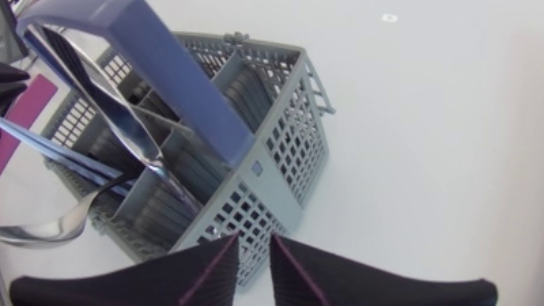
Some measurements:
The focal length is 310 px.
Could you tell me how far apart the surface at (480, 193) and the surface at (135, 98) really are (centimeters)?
30.9

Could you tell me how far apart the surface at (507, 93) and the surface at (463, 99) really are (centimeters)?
5.6

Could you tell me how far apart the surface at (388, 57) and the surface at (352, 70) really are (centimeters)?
4.3

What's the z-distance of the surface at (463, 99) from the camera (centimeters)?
25.4

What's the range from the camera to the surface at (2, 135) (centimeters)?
58.5

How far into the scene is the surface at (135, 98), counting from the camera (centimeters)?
26.0

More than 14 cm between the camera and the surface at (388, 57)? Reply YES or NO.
YES

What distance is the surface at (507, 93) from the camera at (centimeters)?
23.9

